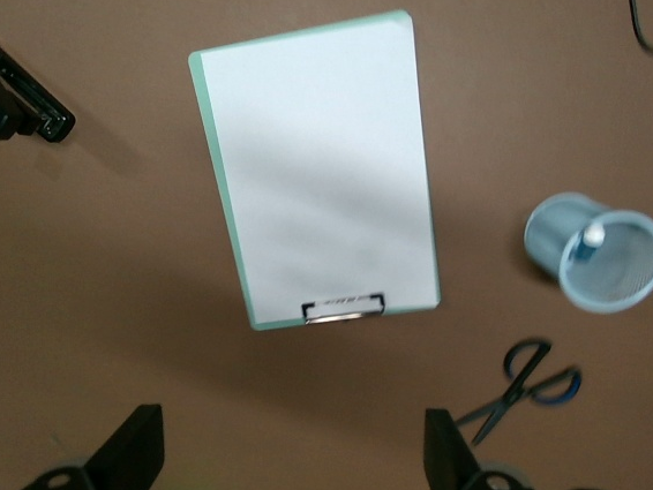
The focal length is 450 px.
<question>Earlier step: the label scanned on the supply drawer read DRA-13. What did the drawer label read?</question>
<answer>DRA-13</answer>
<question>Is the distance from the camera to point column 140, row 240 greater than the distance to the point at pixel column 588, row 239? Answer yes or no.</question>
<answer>Yes</answer>
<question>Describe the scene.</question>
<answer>A clipboard holding blank white paper lies on a brown surface. To its right are a light blue mesh cup lying on its side with something white-tipped inside, and a pair of open scissors. Black gripper parts show at the bottom edge, with another dark object at the upper left.</answer>
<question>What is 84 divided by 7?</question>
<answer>12</answer>
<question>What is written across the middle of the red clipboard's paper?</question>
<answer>The clipboard is pale green, not red, and the middle of its paper is blank.</answer>
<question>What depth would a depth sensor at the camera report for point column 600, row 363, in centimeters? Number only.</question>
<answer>52</answer>
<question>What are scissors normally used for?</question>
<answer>Cutting paper or similar materials</answer>
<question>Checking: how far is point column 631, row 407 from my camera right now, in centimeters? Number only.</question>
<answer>53</answer>
